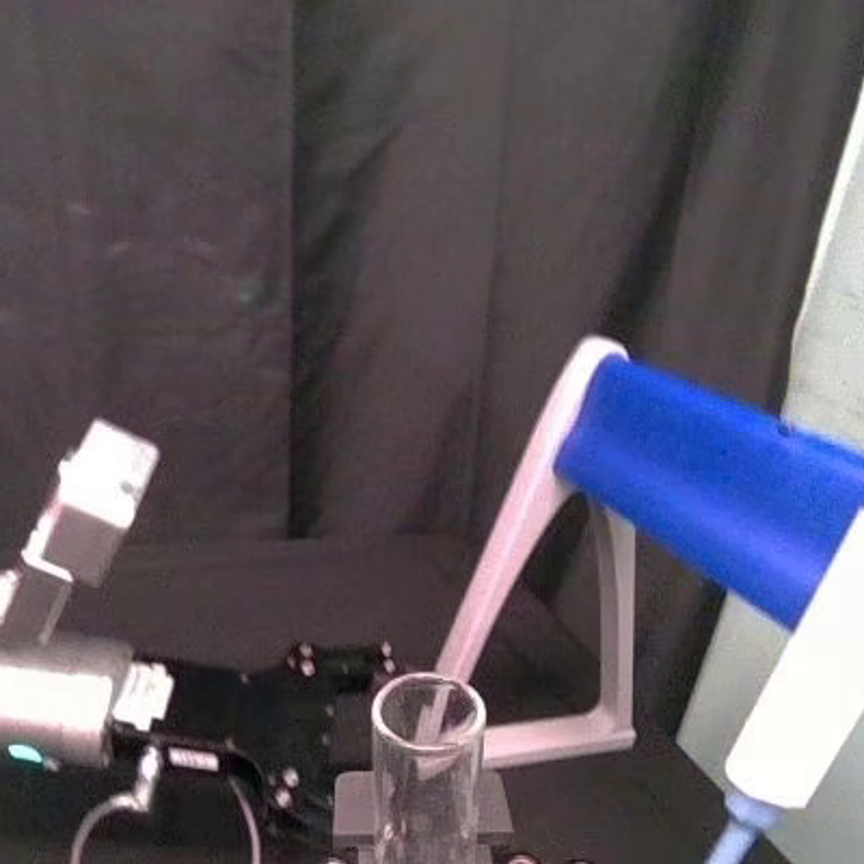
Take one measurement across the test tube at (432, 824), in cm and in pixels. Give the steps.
True size: about 1.6 cm
Edge pixels: (376, 824), (476, 824)
Apparent size = 476 - 376 = 100 px
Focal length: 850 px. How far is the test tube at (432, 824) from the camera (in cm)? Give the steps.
Distance = focal length * true size / apparent size = 850 * 1.6 / 100 = 13.6 cm
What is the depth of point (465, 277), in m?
0.79
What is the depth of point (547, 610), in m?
0.78
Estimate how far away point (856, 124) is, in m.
0.76
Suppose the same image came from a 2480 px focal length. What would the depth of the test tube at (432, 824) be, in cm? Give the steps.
Distance = focal length * true size / apparent size = 2480 * 1.6 / 100 = 39.7 cm
